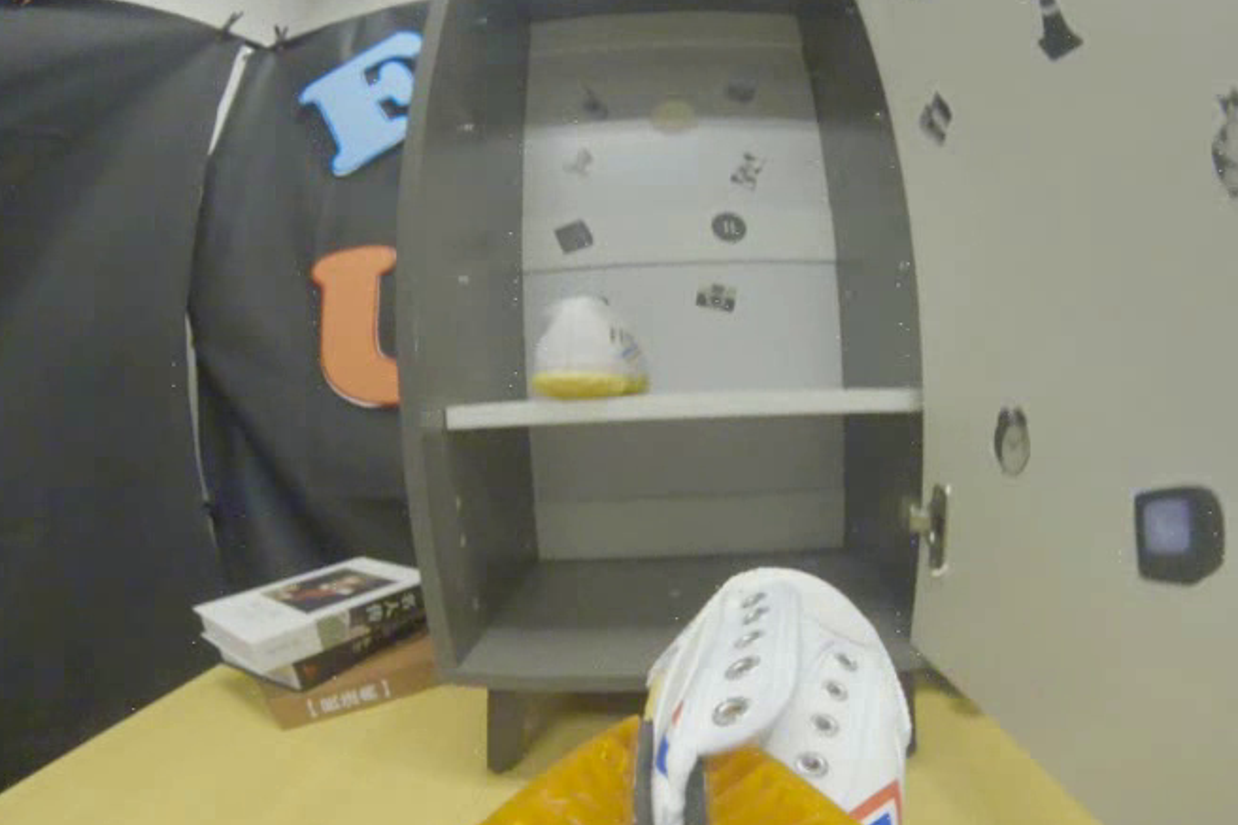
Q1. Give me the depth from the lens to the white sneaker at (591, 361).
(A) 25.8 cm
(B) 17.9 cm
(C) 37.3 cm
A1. C

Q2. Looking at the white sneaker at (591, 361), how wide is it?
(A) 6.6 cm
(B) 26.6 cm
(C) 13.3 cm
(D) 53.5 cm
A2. A

